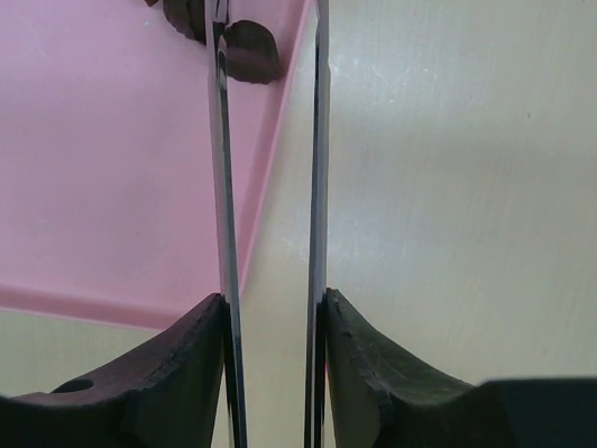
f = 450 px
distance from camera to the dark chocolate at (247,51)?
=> 18.7 cm
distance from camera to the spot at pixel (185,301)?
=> 23.4 cm
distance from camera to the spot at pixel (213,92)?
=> 20.8 cm
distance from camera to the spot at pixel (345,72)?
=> 21.7 cm
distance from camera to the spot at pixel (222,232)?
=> 22.6 cm
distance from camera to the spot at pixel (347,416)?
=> 8.5 cm
